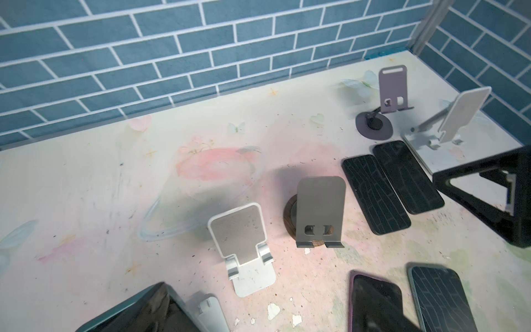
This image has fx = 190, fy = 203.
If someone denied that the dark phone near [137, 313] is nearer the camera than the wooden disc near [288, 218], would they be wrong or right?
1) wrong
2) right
1) wrong

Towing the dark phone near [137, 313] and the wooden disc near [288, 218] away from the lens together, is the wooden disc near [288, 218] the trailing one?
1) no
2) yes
1) no

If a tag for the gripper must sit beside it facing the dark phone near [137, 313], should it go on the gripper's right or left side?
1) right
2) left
2) left

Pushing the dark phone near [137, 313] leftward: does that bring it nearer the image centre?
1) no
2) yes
1) no

